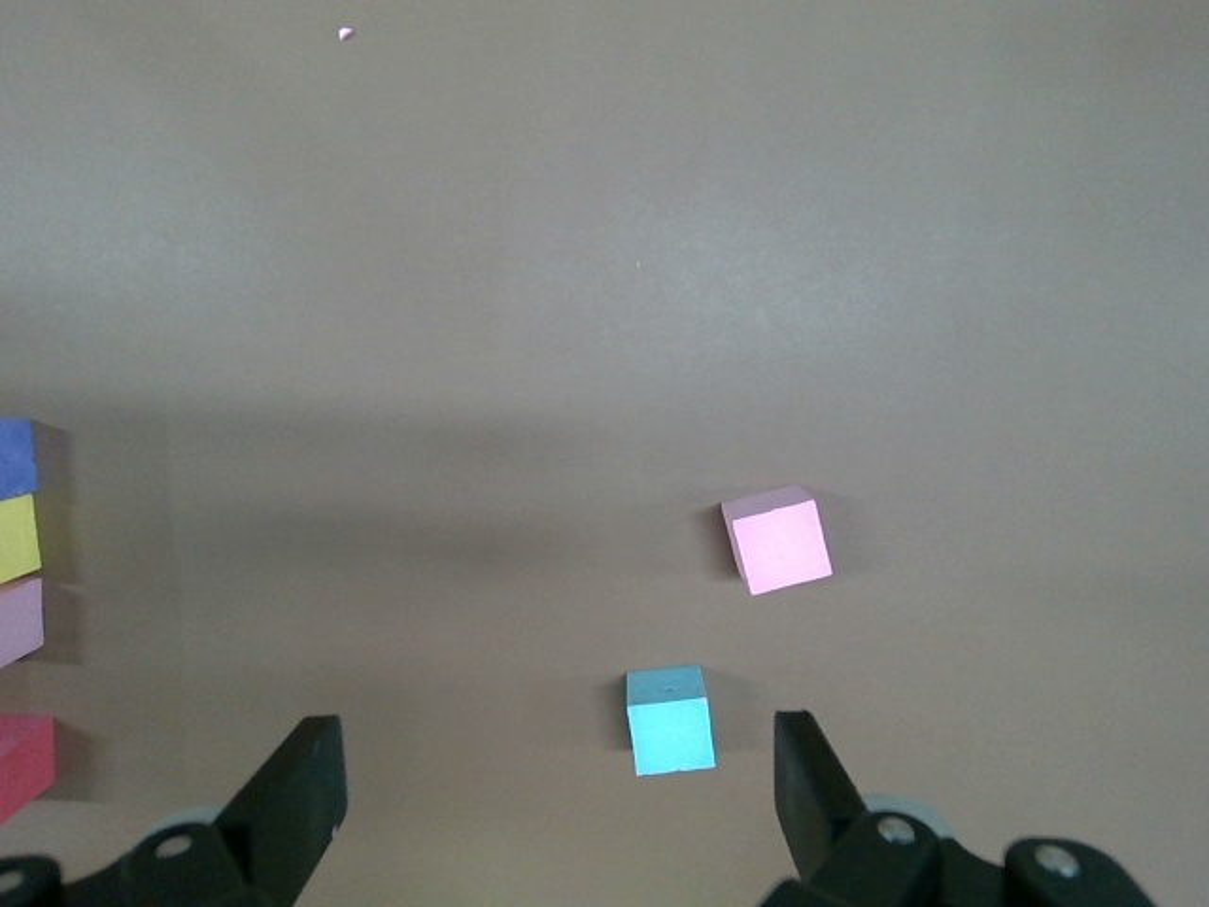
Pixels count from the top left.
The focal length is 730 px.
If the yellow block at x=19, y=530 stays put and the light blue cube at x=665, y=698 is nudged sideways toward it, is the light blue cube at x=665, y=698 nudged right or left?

left

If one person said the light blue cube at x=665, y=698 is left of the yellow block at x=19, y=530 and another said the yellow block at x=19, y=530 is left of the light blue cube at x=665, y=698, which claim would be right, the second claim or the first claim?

the second claim

